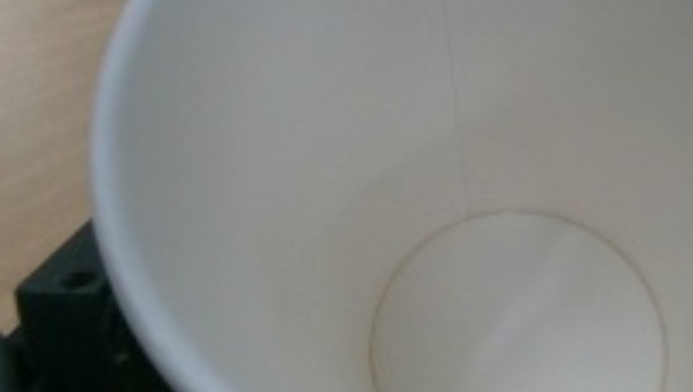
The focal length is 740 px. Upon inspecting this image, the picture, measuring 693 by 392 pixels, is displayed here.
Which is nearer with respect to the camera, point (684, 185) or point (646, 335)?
point (684, 185)

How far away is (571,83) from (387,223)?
4.0 centimetres

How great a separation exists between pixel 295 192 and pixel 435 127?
28 mm

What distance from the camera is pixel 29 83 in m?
0.283

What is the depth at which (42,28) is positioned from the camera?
0.303m

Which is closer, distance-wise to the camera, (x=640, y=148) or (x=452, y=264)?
(x=640, y=148)

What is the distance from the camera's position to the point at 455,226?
143 mm

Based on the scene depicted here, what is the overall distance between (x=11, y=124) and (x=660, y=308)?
22.6 centimetres

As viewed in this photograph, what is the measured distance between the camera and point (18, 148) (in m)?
0.261

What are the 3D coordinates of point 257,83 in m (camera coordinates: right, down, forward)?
(-0.010, -0.013, 0.090)

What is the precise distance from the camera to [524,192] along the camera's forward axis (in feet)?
0.438

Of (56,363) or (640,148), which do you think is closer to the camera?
(56,363)

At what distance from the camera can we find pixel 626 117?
104mm

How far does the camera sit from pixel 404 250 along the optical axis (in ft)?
0.460

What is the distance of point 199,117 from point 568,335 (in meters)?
0.078

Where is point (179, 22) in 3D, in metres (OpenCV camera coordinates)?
(-0.017, -0.018, 0.080)

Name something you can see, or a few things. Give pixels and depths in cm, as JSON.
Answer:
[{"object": "cup", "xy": [541, 141], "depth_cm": 12.0}]

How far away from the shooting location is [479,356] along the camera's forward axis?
0.131 m
